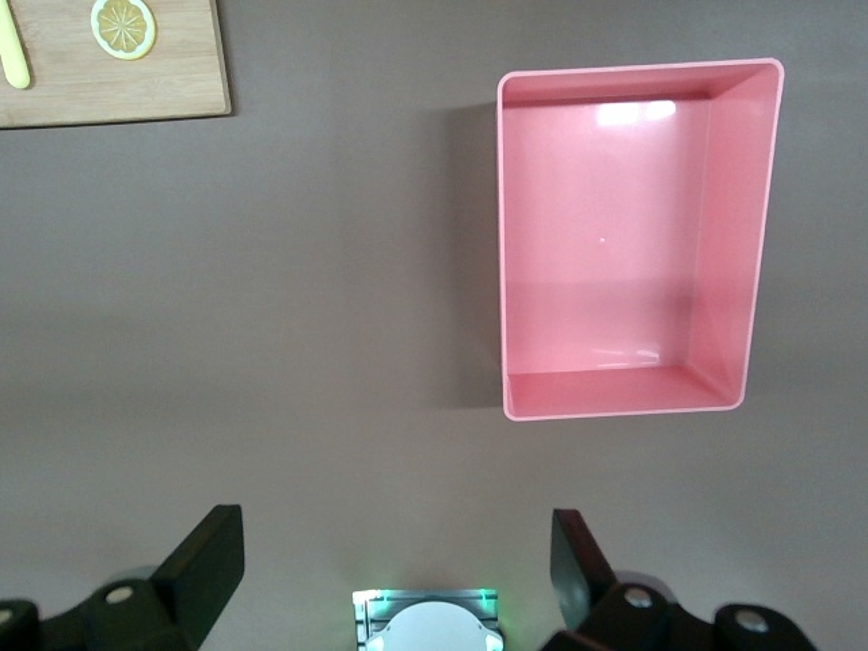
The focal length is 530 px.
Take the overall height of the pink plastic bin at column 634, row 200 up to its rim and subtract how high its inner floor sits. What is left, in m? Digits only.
0.09

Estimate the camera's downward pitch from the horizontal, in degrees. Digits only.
74

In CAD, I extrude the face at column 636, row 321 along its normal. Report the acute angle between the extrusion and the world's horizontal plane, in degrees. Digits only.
90

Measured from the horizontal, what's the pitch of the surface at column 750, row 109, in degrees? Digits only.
86

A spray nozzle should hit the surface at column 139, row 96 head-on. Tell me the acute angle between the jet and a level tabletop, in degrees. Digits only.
86

